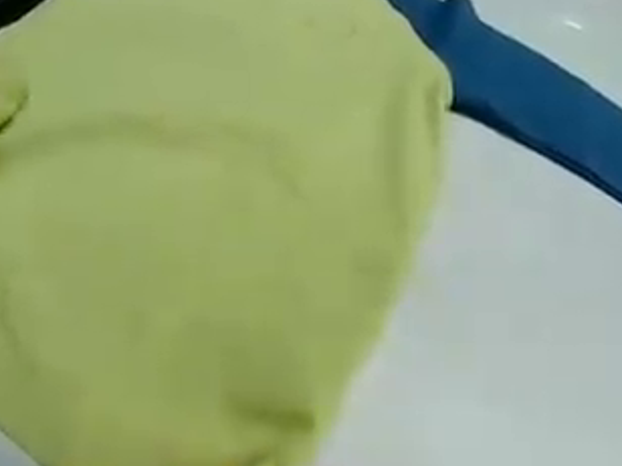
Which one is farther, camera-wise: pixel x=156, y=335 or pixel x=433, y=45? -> Pixel x=433, y=45
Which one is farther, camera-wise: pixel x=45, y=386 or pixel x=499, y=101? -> Pixel x=499, y=101
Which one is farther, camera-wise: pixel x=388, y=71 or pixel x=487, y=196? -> Pixel x=388, y=71
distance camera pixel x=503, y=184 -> 0.193 metres
